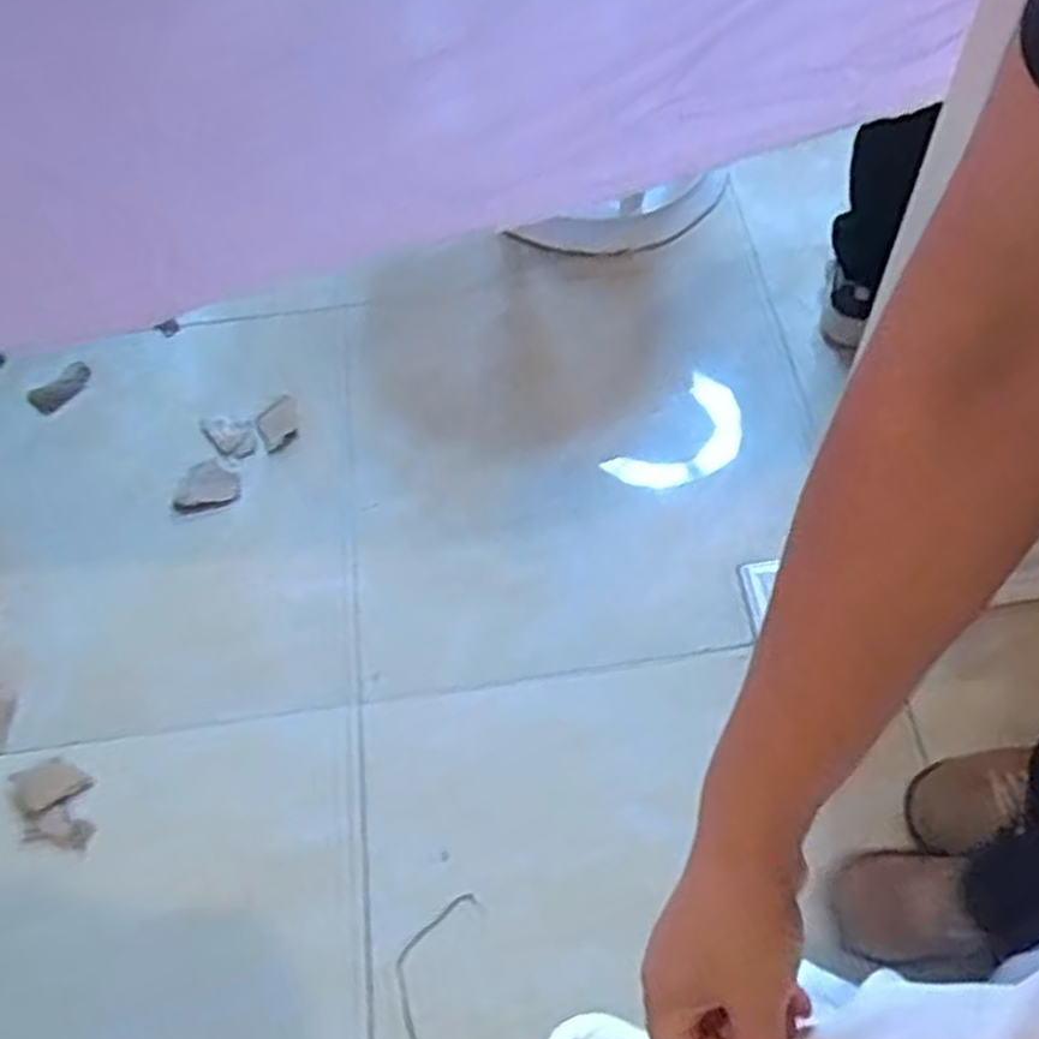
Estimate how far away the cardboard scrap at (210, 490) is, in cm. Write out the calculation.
Endpoints: (175, 490), (241, 489)
Physical span: about 7.7 cm
Apparent span = sqrt((241 - 175)^2 + (490 - 489)^2) = 66 px
Focal length: about 950 px
Distance from the camera = focal length * physical span / apparent span = 950 * 7.7 / 66 = 110.8 cm
